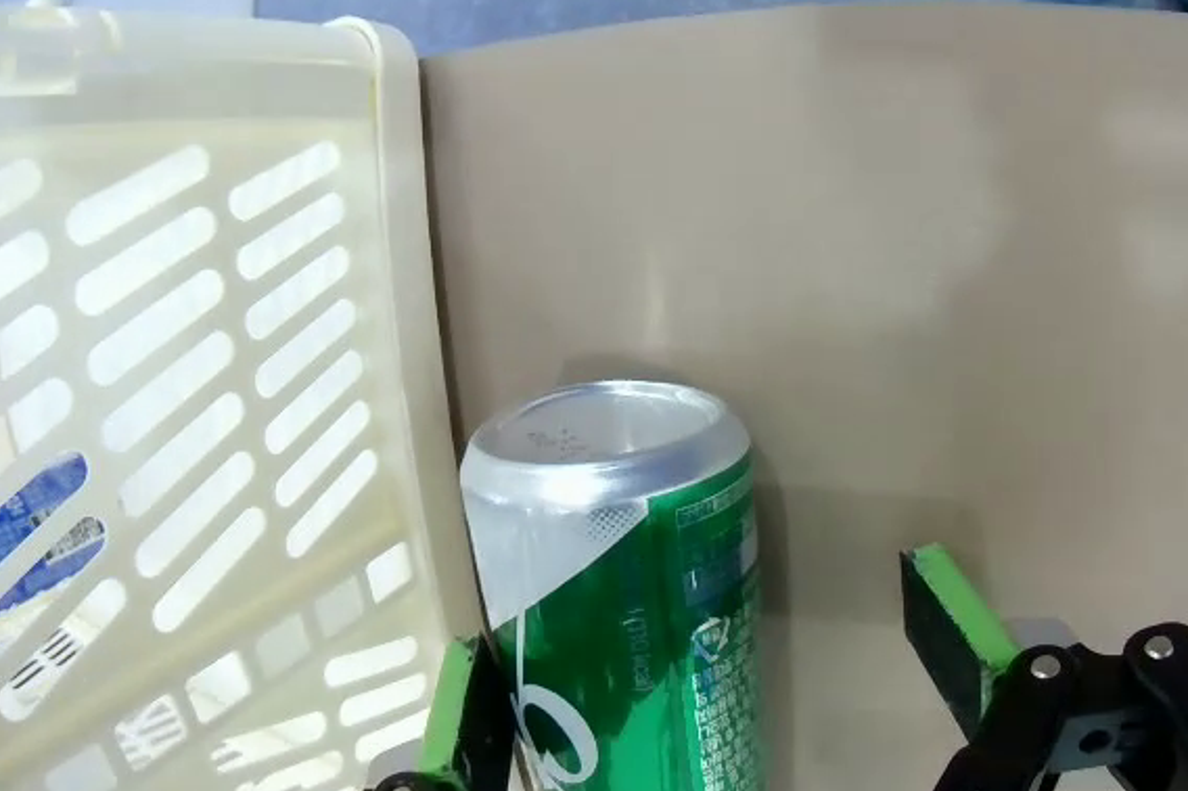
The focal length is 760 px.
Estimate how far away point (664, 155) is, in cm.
14.4
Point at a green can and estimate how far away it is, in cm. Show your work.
Pixel: (634, 635)
Endpoints: (489, 616), (759, 610)
Size in pixels = √((759 - 489)² + (616 - 610)²) = 270 px
Real size ≈ 4.3 cm
Distance = focal length × real size / size in pixels = 760 × 4.3 / 270 = 12.1 cm
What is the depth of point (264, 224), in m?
0.127
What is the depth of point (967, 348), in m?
0.129
